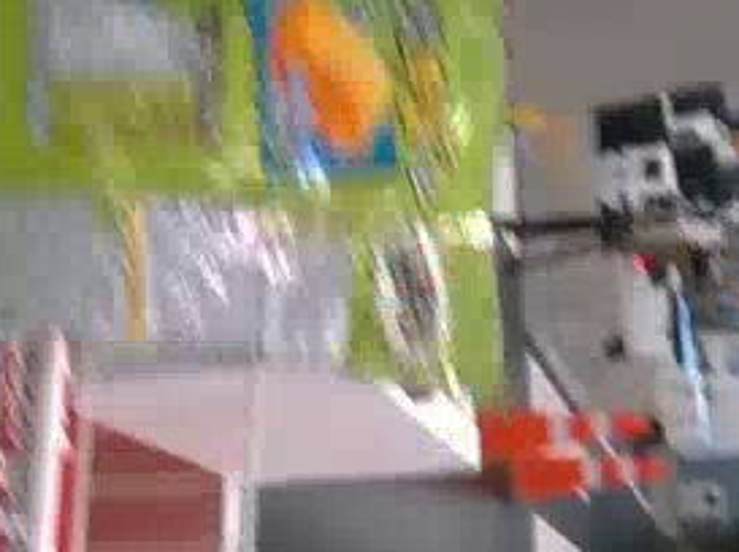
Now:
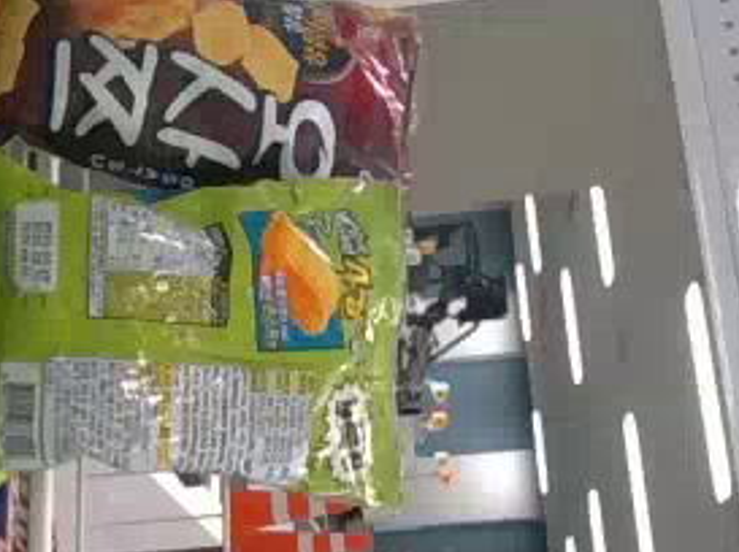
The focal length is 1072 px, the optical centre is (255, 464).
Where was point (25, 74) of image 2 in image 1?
out of view
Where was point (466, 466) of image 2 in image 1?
out of view
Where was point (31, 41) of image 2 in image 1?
out of view
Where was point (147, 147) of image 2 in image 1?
out of view
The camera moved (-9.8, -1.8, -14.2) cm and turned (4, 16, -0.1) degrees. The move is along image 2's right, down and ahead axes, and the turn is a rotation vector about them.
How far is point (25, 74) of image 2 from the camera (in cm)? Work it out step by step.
Same point in image 1: out of view, so can't triangulate
Depth ≈ 50.5 cm
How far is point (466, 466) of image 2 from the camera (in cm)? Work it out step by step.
Same point in image 1: out of view, so can't triangulate
Depth ≈ 778.2 cm
